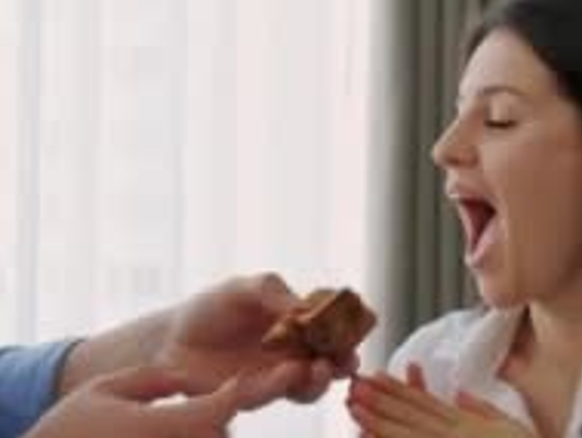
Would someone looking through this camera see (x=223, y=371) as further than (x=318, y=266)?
No

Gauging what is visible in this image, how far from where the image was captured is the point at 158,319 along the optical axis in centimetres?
190

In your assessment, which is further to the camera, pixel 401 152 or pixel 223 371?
pixel 401 152

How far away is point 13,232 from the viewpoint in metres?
2.79

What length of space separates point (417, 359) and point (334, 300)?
32 centimetres

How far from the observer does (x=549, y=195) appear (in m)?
1.97

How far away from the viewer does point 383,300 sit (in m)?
3.28

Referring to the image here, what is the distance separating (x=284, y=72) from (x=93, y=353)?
1385mm

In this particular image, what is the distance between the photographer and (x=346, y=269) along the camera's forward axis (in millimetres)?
3329

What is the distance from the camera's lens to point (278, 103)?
3.21m

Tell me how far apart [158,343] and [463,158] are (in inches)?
13.7

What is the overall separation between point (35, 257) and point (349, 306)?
1074 millimetres

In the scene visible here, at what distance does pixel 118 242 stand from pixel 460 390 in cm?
102

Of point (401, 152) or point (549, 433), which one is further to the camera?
point (401, 152)

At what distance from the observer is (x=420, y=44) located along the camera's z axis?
332 centimetres

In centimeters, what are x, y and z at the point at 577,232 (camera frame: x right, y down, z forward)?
(27, 1, 198)

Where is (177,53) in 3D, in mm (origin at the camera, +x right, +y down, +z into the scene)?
(-167, -242, 3033)

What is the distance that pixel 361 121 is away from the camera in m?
3.32

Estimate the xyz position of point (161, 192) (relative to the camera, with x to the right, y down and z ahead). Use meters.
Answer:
(-0.19, -0.04, 3.01)

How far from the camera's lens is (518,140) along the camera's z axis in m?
1.97

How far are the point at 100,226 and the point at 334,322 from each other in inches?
46.7
